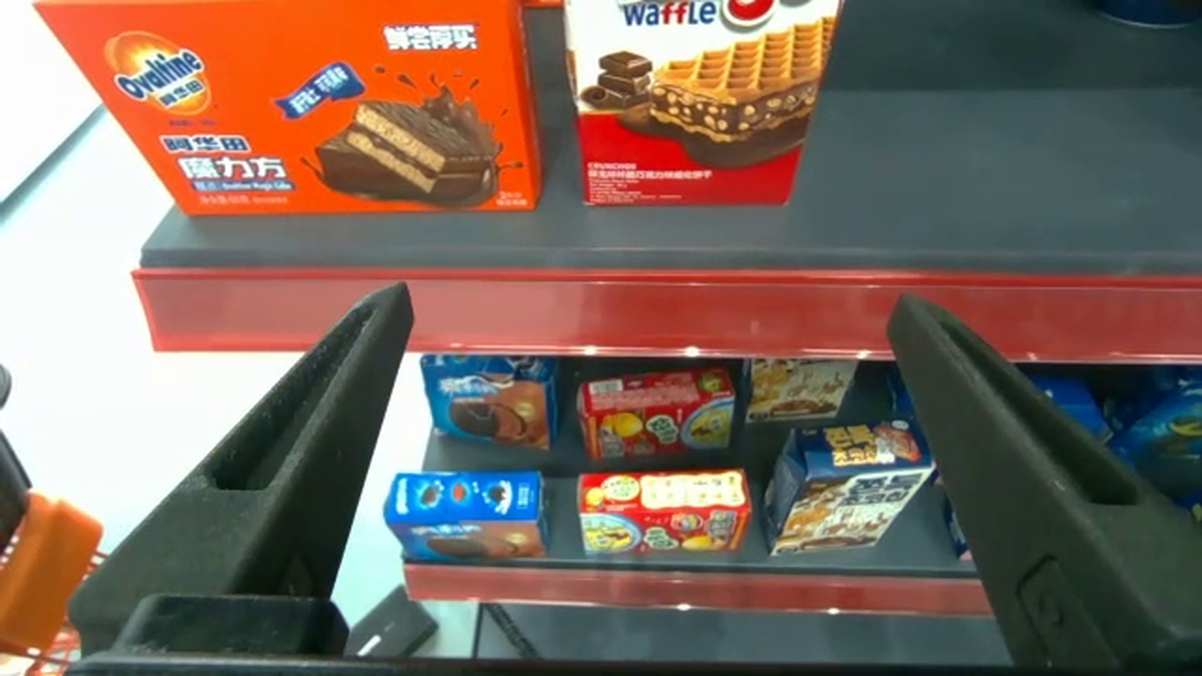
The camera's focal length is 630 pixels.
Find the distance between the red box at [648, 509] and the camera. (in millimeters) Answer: Roughly 522 mm.
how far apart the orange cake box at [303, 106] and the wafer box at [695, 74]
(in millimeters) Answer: Best guess: 154 mm.
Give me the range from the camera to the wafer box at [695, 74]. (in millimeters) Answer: Roughly 234 mm from the viewpoint.
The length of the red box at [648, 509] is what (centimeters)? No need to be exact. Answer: Approximately 14 cm.
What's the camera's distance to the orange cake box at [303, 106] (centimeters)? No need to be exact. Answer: I'd say 25 cm.
